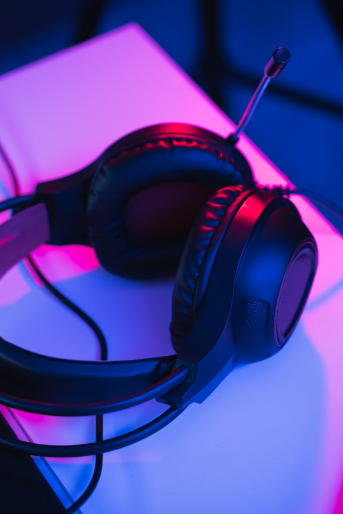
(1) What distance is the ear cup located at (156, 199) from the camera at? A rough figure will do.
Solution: Approx. 20 inches
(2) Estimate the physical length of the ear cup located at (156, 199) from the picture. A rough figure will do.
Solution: Approx. 4 inches
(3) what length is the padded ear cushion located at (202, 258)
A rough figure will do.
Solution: Approx. 4 inches
